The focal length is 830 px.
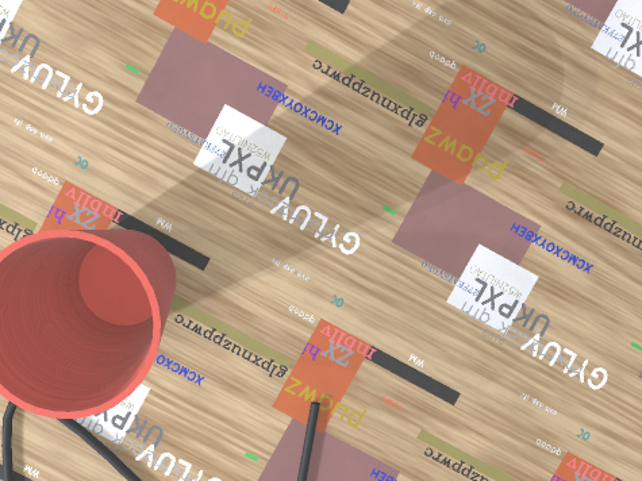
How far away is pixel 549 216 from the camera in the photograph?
1.467ft

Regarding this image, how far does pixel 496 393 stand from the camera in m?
0.458

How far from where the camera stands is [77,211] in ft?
1.455

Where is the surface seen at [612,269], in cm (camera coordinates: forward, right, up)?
(45.1, 15.9, -1.6)

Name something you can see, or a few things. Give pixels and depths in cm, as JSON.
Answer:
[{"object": "cup", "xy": [70, 318], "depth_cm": 42.2}]

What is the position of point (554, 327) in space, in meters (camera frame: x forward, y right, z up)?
(0.454, 0.128, -0.048)

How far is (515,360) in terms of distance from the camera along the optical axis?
45.6 centimetres

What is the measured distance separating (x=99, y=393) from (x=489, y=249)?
0.713 feet

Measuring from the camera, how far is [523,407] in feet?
1.508

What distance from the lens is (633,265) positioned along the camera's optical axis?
451 millimetres

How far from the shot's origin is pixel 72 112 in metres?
0.437

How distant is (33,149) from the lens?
0.439m
